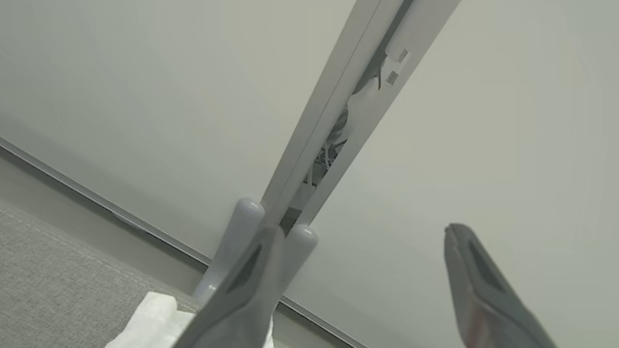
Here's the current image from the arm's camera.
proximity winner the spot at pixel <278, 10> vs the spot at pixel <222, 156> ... spot at pixel <278, 10>
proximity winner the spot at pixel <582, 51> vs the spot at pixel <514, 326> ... spot at pixel <514, 326>
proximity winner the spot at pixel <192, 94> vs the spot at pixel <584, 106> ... spot at pixel <584, 106>
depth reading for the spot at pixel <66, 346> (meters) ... 0.217
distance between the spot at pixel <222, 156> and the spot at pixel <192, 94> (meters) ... 0.077
